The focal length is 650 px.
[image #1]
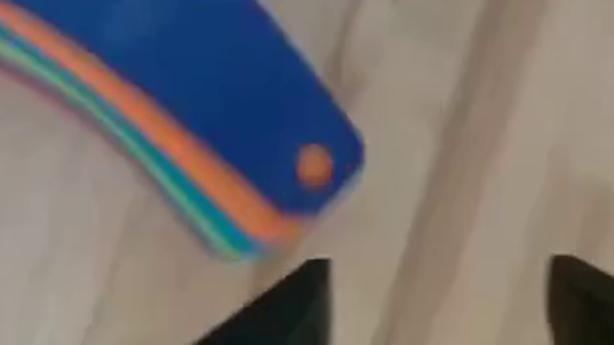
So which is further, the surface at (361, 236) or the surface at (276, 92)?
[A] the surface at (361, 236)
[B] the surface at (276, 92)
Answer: [A] the surface at (361, 236)
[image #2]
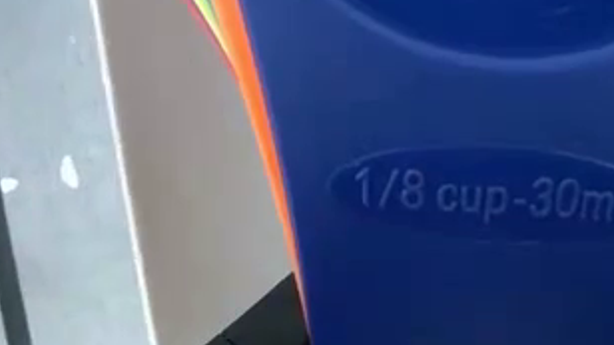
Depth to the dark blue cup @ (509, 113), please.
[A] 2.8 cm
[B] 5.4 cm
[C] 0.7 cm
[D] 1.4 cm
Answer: [B] 5.4 cm
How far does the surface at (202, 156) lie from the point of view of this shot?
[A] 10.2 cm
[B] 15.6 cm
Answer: [B] 15.6 cm
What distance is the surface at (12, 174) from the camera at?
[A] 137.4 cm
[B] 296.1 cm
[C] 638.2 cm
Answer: [A] 137.4 cm
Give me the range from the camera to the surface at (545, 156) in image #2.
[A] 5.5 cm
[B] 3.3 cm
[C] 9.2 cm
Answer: [A] 5.5 cm
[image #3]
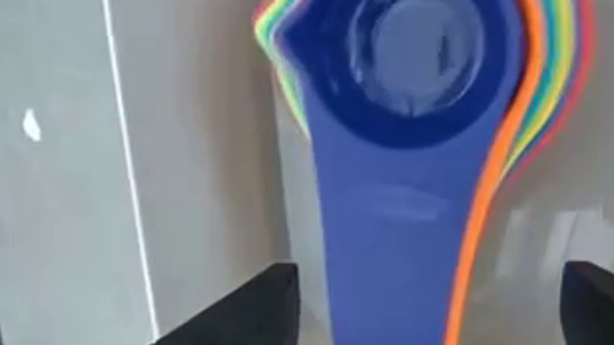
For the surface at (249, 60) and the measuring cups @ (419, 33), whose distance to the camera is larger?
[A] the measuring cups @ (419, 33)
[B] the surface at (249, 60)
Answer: [B] the surface at (249, 60)
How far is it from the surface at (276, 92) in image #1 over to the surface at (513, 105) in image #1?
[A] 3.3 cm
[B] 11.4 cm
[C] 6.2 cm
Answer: [B] 11.4 cm
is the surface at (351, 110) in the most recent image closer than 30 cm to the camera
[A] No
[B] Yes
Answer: [B] Yes
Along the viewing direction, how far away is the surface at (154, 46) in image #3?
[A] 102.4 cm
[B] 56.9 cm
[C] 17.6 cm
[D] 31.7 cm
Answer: [C] 17.6 cm
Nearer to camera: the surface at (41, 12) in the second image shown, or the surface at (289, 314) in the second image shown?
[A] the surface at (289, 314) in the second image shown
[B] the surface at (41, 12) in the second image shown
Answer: [A] the surface at (289, 314) in the second image shown
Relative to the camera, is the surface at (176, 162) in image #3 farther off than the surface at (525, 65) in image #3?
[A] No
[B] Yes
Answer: [B] Yes
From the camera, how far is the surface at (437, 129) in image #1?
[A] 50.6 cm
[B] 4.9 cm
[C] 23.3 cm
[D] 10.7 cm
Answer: [C] 23.3 cm
